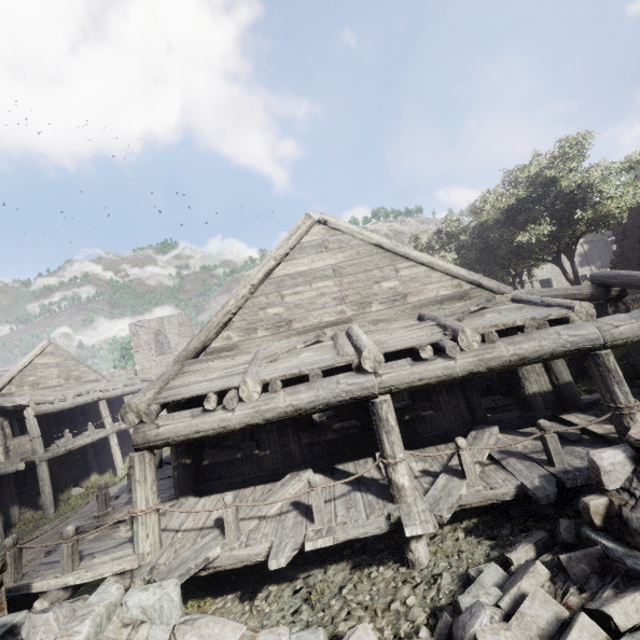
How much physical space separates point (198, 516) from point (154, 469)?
1.61m

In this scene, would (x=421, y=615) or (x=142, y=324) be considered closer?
(x=421, y=615)

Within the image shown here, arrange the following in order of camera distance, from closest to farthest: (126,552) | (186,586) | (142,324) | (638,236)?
1. (126,552)
2. (186,586)
3. (638,236)
4. (142,324)

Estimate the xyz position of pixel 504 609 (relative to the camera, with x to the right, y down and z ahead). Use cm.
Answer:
(216, 339, 411)

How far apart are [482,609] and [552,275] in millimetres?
36676

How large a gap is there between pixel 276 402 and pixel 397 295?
14.1 ft

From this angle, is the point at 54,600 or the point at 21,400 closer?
the point at 54,600

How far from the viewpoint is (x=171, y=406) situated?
26.6ft

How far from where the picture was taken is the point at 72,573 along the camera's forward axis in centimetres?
579

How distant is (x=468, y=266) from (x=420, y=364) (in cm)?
1526

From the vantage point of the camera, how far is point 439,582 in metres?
5.31

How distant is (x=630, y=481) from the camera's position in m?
4.26

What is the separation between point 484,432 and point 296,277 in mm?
5640

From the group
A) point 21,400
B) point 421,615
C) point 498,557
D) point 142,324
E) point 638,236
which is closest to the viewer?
point 421,615

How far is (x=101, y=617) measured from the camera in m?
3.88

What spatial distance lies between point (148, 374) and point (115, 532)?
32.1m

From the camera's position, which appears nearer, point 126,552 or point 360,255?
point 126,552

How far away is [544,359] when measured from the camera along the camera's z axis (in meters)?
6.33

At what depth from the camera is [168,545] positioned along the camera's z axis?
246 inches

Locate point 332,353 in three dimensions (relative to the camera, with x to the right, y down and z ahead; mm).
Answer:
(240, 681, 6940)

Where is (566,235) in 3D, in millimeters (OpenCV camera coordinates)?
(12693, -4373, 18043)

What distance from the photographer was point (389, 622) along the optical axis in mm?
4951

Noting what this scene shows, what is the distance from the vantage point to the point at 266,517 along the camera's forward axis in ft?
21.2
